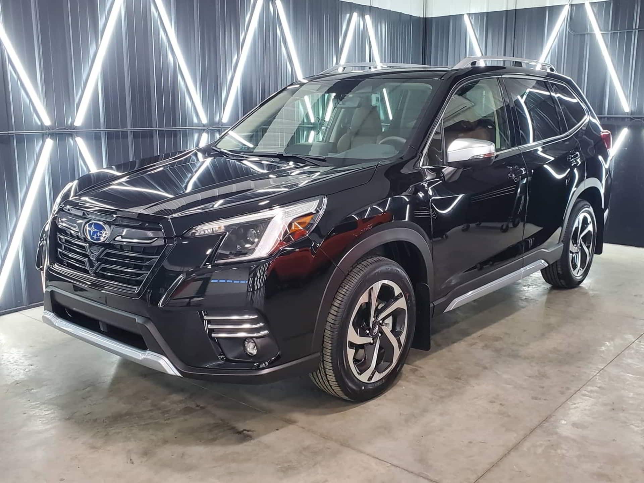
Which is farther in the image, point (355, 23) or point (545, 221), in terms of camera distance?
point (355, 23)

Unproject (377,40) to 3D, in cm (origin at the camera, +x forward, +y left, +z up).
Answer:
(778, -69, 251)

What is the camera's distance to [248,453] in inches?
105

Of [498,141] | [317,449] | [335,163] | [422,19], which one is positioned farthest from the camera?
[422,19]

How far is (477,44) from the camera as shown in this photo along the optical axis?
792 centimetres

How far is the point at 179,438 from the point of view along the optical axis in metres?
2.79

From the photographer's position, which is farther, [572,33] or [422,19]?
[422,19]

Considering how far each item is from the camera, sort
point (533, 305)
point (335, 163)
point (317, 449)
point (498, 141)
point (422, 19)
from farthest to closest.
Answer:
point (422, 19) → point (533, 305) → point (498, 141) → point (335, 163) → point (317, 449)

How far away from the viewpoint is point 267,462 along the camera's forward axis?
102 inches

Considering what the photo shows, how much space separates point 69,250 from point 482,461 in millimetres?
2090

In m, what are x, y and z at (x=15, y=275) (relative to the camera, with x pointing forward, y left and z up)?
(4.62, 2.26, -0.25)

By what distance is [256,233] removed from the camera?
256cm

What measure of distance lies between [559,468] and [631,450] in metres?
0.39

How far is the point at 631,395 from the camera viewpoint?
3191 millimetres

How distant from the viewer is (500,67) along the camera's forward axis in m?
3.87

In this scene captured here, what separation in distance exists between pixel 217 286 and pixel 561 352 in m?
2.31

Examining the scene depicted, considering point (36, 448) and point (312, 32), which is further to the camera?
point (312, 32)

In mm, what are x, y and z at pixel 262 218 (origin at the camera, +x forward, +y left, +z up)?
(2578, 247, 93)

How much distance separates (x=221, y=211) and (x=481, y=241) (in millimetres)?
1633

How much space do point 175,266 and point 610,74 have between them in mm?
5890

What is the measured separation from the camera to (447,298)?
3.43 m

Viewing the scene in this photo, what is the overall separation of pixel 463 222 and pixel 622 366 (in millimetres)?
1266

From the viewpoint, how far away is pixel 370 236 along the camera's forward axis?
2.85m
